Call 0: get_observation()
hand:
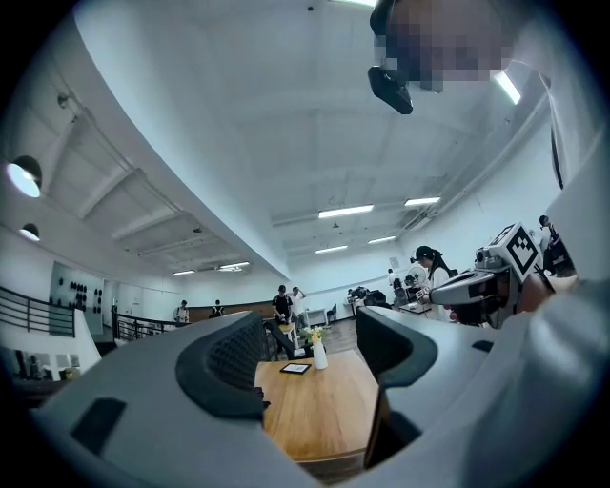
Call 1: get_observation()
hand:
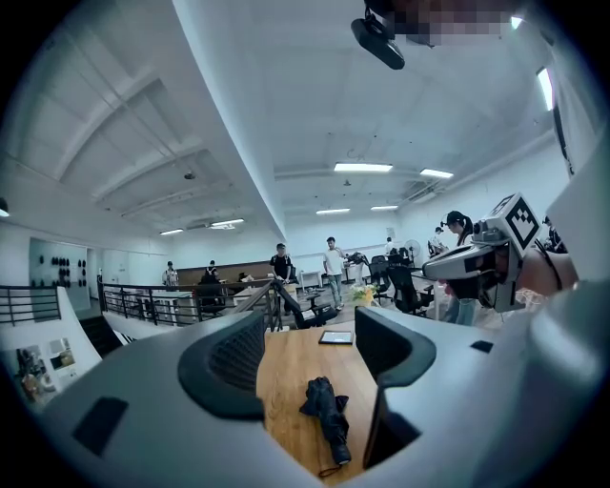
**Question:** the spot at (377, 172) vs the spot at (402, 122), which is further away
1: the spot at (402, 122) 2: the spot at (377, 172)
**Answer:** 2

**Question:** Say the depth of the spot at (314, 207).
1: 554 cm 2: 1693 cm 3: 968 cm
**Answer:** 1

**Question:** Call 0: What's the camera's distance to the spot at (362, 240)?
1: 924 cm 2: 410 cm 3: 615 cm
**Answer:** 3

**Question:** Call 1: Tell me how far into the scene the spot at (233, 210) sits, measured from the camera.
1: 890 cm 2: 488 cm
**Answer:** 2

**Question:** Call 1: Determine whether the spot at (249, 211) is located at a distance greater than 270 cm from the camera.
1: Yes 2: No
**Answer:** 1

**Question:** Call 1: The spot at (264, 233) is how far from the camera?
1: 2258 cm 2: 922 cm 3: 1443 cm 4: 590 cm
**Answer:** 4

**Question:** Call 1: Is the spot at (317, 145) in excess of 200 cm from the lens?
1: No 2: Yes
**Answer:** 2

